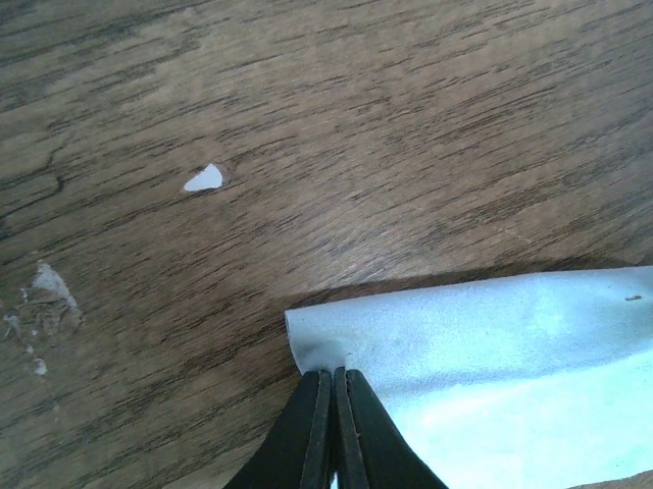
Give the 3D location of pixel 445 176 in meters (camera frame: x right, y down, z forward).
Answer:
(0.028, -0.018, 0.098)

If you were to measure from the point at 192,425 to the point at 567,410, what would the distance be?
0.334 feet

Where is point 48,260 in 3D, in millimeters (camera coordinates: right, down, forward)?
(-57, 2, 79)

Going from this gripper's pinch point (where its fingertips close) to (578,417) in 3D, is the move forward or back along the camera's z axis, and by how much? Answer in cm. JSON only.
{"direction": "forward", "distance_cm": 1.9}

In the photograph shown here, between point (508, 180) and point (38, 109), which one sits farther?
point (508, 180)

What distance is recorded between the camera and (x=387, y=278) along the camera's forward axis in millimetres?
98

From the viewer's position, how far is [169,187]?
0.083 m

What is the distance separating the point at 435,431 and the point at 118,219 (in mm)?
92

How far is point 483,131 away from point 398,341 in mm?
56

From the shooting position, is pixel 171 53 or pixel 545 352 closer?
pixel 171 53

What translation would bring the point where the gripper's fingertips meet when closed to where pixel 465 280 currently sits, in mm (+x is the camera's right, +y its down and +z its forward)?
(34, -26, 8)

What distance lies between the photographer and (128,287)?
84 millimetres

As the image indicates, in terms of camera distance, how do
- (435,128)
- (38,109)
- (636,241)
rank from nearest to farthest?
(38,109) < (435,128) < (636,241)

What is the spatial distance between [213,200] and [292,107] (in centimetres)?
2.6

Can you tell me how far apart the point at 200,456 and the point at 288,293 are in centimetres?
4.3

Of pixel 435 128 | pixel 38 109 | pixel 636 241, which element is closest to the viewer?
pixel 38 109

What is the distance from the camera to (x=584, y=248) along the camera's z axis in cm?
11.2

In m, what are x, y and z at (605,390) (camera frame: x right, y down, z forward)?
(0.080, 0.042, 0.115)

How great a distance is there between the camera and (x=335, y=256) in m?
0.094

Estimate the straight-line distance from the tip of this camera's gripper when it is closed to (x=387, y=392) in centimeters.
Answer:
1.4

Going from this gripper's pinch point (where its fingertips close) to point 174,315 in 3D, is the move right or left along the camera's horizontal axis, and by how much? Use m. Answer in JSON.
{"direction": "left", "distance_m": 0.034}

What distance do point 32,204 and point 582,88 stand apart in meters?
0.132

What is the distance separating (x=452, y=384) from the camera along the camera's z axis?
0.337 ft

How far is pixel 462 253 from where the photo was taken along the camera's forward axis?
0.102m

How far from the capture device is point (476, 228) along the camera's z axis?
0.335 ft

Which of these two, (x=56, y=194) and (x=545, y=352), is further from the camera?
(x=545, y=352)

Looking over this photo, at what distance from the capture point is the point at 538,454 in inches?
4.47
